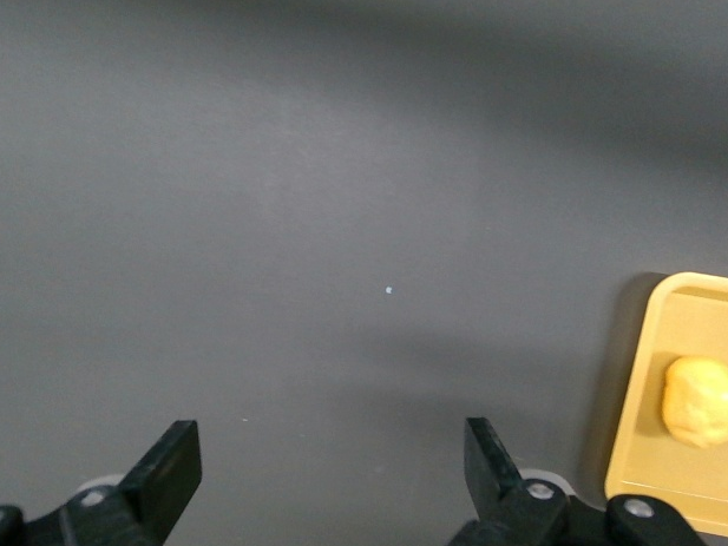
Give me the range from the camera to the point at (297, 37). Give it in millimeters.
approximately 473 millimeters
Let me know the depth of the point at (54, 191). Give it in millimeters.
approximately 500 millimeters
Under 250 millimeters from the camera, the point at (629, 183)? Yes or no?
no
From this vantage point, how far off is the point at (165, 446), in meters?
approximately 0.131 meters
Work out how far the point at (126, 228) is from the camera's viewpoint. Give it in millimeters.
approximately 500 millimeters
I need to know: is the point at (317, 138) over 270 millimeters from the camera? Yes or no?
yes
